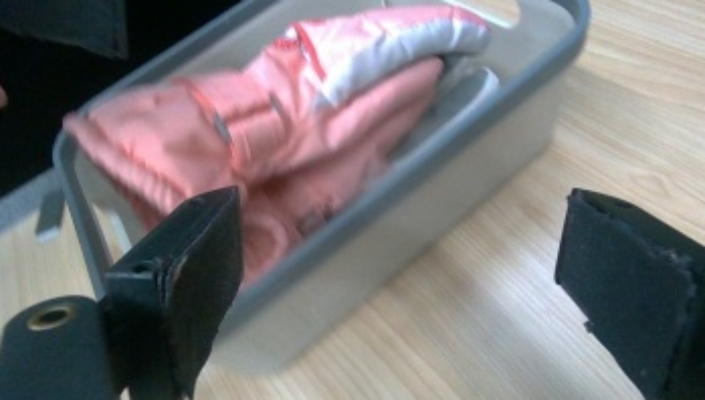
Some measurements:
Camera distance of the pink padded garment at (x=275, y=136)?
0.170 meters or so.
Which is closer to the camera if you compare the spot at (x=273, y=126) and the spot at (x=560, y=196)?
It's the spot at (x=273, y=126).
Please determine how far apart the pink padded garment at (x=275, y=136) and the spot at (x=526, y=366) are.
It's about 0.157 meters.
